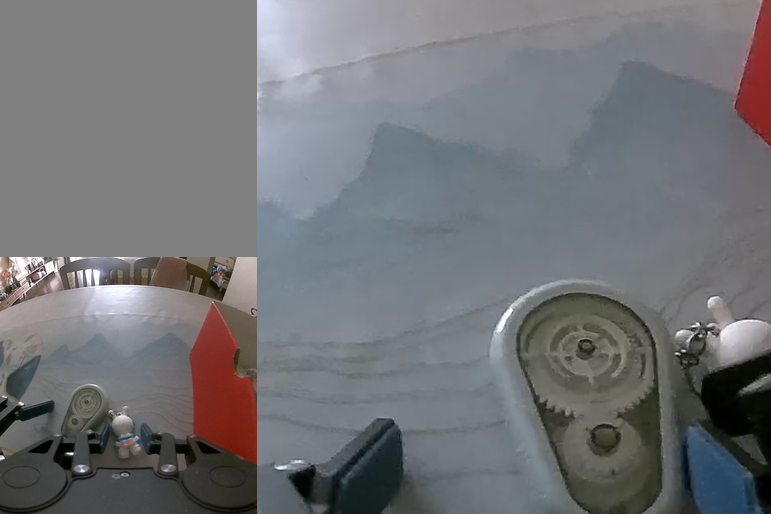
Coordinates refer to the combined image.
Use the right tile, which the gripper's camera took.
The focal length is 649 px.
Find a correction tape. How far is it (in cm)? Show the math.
Pixel: (594, 402)
Edges: (515, 437), (683, 385)
Size in the image = sqrt((683 - 515)^2 + (437 - 385)^2) = 176 px
True size: about 4.4 cm
Distance = focal length * true size / size in the image = 649 * 4.4 / 176 = 16.2 cm
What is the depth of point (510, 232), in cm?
22.1
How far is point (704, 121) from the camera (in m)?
0.283
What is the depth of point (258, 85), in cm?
27.9
